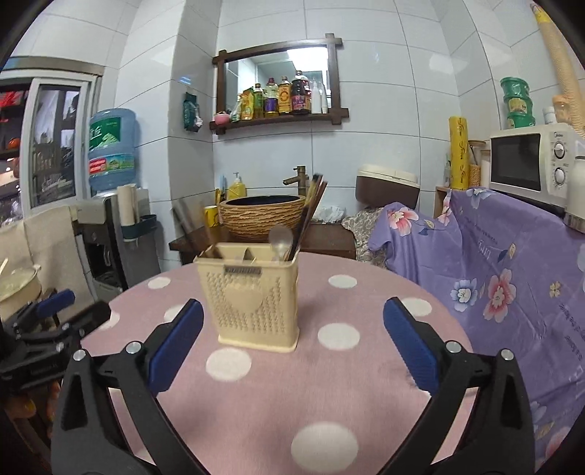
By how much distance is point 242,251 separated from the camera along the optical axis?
1.142 feet

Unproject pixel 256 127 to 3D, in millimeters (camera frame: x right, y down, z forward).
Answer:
(-203, -602, 1135)

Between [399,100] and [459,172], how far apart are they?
1.629 feet

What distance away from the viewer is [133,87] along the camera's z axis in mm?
779

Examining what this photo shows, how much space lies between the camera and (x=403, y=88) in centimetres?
91.5

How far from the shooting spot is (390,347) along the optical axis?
30.0 cm

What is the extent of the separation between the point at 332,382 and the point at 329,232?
0.739 m

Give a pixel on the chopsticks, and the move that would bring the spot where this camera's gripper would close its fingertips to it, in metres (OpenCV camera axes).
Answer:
[308,215], offset (0.019, -0.065, 0.176)

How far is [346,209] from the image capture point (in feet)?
3.849

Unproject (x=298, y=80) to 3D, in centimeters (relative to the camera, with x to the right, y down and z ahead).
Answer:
(2.4, -77.4, 92.4)

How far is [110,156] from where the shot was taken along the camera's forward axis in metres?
0.691

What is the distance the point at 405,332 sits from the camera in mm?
83

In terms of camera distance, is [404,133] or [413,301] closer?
[413,301]

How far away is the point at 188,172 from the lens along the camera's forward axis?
1022 millimetres

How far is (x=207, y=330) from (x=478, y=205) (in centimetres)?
94.0

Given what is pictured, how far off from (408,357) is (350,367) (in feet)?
0.793

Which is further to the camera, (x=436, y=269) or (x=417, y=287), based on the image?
(x=436, y=269)

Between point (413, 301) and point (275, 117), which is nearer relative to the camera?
point (413, 301)
